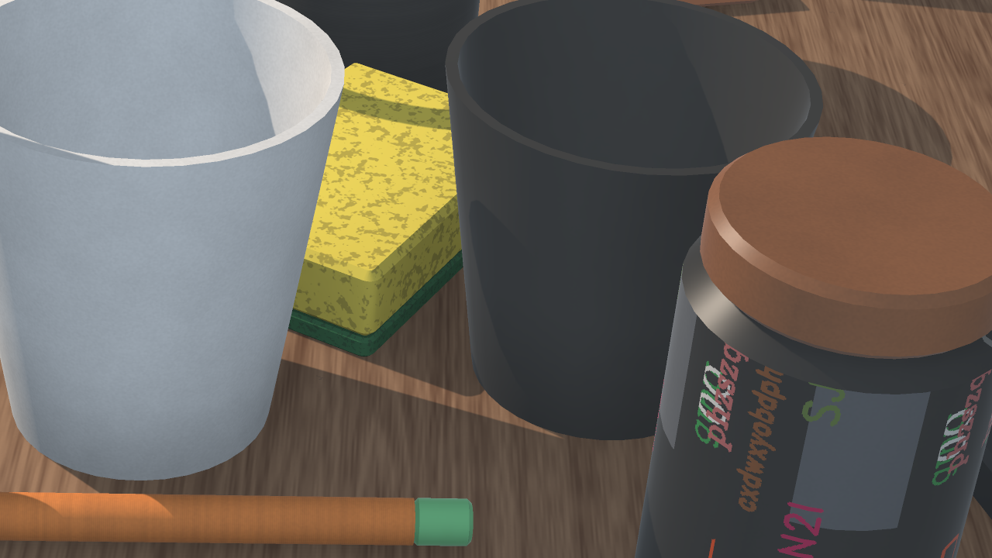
1. Along the optical axis, what's the offset from the jar at (826, 360) to the cup at (589, 225)?
The gap is 79 mm.
2. Find the depth of the point at (63, 35).
I'd say 540 mm.
3. How far is the jar at (826, 360) located from the cup at (589, 225)?
~94 mm
4. Tell me the distance between the point at (428, 199) and the point at (63, 35).
111 mm or so.
5. In this picture, how far from the camera is the point at (580, 236)?
Approximately 520 mm.
